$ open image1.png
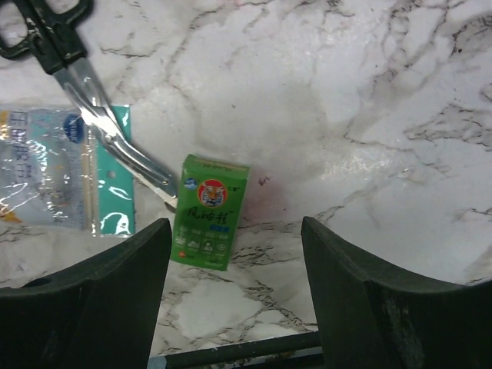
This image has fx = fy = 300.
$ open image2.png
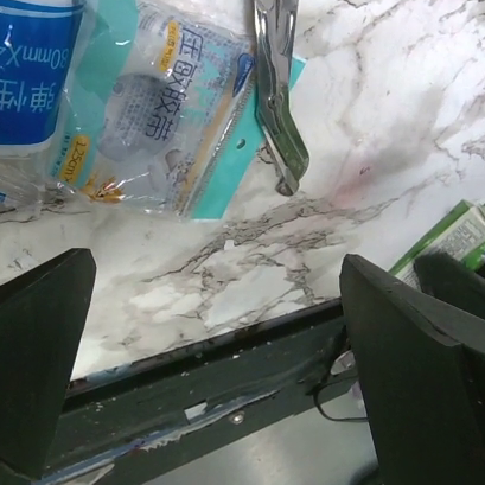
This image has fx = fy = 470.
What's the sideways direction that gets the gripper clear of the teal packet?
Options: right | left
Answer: right
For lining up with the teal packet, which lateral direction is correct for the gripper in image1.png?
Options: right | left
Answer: left
